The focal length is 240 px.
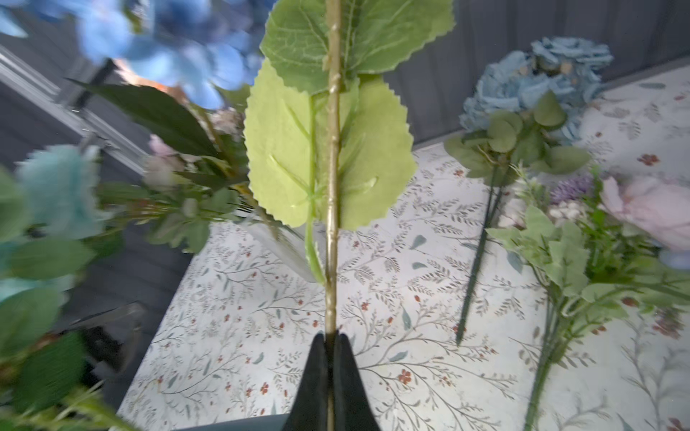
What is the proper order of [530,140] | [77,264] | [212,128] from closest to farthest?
[77,264] → [212,128] → [530,140]

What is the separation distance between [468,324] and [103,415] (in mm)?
357

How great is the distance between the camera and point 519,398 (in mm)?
249

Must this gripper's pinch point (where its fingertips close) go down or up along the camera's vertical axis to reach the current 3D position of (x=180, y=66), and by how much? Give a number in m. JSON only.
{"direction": "up", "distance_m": 0.122}

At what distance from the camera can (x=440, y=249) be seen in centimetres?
37.6

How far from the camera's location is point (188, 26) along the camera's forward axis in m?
0.127

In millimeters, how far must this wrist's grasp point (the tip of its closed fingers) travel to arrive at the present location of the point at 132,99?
241

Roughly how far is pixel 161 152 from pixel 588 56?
0.529 m

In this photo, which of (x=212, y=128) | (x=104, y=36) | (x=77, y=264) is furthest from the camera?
(x=212, y=128)

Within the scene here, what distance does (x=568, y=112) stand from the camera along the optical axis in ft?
1.068

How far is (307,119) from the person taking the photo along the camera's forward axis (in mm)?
88

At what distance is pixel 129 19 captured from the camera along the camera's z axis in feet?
0.368

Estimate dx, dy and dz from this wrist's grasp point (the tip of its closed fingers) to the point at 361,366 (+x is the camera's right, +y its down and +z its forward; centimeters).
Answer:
(4.2, 16.0, 25.1)

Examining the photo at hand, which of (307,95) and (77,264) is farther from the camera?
(77,264)

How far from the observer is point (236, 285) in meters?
0.597

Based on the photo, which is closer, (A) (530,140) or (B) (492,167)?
(A) (530,140)

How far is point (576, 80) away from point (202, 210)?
1.615 feet

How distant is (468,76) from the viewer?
426 mm

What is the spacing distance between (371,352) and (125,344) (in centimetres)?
29.5

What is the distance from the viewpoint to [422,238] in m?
0.403

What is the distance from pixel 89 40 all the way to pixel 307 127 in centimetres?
12.4

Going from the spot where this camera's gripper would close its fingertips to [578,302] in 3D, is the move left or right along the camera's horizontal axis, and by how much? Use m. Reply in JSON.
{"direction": "right", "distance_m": 0.222}

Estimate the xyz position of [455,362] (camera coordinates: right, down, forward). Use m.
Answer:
(0.149, 0.173, 0.292)

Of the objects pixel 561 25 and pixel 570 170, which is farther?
pixel 561 25

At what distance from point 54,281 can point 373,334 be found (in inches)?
13.55

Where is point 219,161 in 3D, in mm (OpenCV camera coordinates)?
(-135, -54, 291)

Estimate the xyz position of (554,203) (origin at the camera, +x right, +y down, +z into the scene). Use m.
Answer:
(0.233, -0.006, 0.253)
